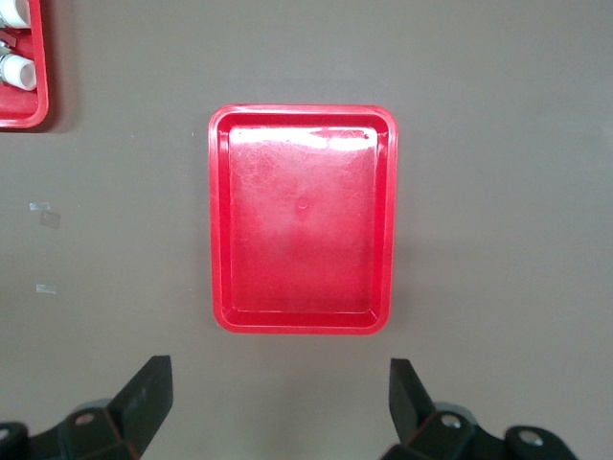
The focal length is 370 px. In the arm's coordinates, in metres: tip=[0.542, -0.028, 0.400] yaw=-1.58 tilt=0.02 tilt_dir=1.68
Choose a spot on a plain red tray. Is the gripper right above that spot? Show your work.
Plain red tray: at (302, 220)
Spot straight below the gripper: (305, 239)
Gap right in the picture ~ -0.004 m
Gap up in the picture ~ 0.028 m
Picture right, in the arm's axes = (cos(yaw), sin(yaw)) = (cos(-1.58), sin(-1.58)) = (-0.009, -1.000)
Picture up, in the arm's axes = (-sin(yaw), cos(yaw)) = (1.000, -0.009)
Move = gap right * picture right + gap up * picture up = -0.004 * (-0.009, -1.000) + 0.028 * (1.000, -0.009) = (0.028, 0.004) m
Target = tip + move = (0.542, -0.028) + (0.028, 0.004) = (0.570, -0.024) m
Length of the move = sqrt(0.028**2 + 0.004**2) = 0.028 m
Lined up (within 0.02 m)? 0.028 >= 0.02, so no
